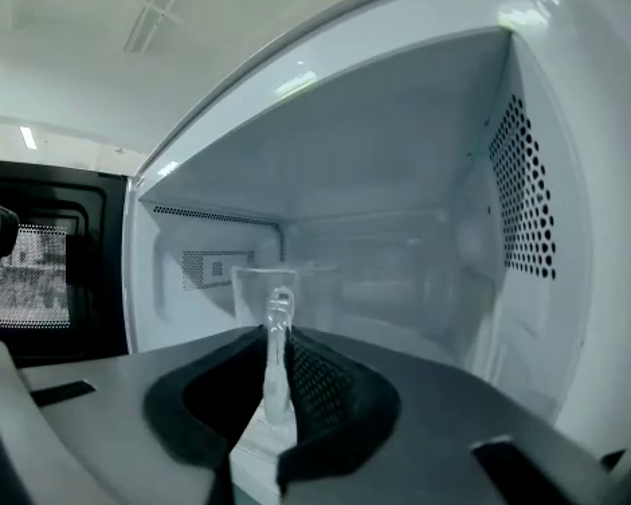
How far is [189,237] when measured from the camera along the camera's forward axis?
0.756 ft

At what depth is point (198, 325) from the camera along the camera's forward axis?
253mm

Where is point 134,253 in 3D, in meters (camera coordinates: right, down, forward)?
(-0.195, 0.007, 0.170)

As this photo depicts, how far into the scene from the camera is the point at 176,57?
4.761 ft

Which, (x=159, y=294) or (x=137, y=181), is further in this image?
(x=159, y=294)

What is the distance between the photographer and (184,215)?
0.22 metres

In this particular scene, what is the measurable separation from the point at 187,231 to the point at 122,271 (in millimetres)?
92

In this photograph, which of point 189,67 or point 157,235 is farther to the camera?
point 189,67

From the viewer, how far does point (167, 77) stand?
153.2 centimetres

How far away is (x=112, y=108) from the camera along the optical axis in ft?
4.04

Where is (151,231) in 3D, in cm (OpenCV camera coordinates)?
(-18.5, -1.9, 18.3)

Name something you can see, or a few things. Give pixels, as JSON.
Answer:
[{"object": "clear glass cup", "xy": [254, 292]}]

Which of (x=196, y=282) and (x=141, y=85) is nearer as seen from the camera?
(x=196, y=282)

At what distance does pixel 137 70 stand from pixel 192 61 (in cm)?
73.3

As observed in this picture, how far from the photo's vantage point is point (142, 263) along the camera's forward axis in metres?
0.18

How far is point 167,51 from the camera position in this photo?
133.1 cm

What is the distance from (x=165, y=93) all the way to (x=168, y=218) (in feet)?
9.59

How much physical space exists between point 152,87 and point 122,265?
9.701 feet
